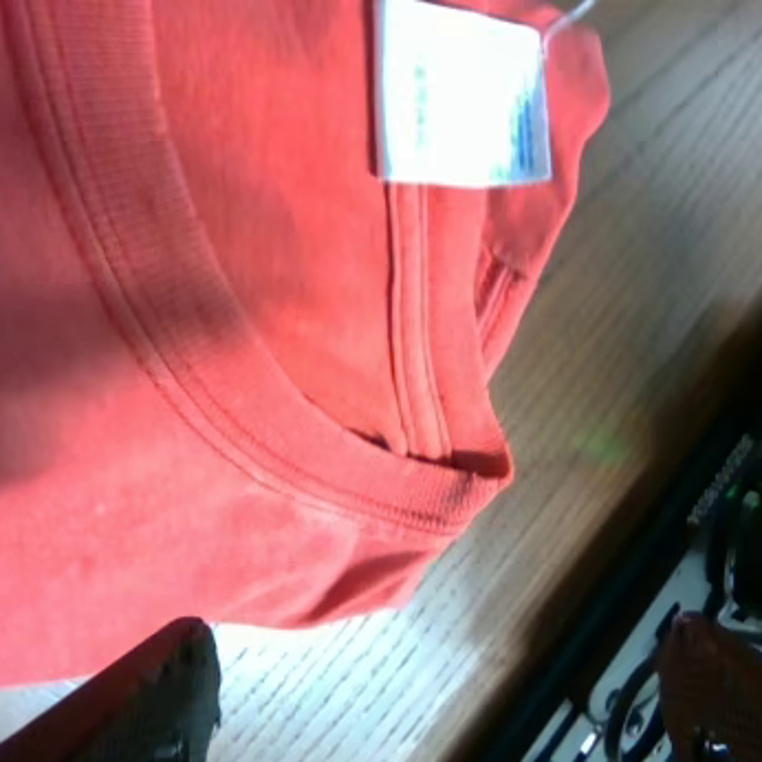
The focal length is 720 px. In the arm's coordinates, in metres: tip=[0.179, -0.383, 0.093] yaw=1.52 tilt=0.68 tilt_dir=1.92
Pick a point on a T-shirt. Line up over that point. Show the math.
T-shirt: pixel (120, 338)
Spot straight below the gripper: (211, 480)
Gap right in the image ≈ -0.017 m
Gap up in the image ≈ 0.033 m
Image right, in the arm's axes = (cos(yaw), sin(yaw)) = (cos(1.52), sin(1.52)) = (0.051, 0.999)
Image up, in the arm's axes = (-sin(yaw), cos(yaw)) = (-0.999, 0.051)
Move = gap right * image right + gap up * image up = -0.017 * (0.051, 0.999) + 0.033 * (-0.999, 0.051) = (-0.034, -0.015) m
Target = tip + move = (0.179, -0.383) + (-0.034, -0.015) = (0.145, -0.398) m
Length of the move = sqrt((-0.034)^2 + (-0.015)^2) = 0.037 m
Lined up before moving (within 0.02 m)? 0.037 >= 0.02, so no
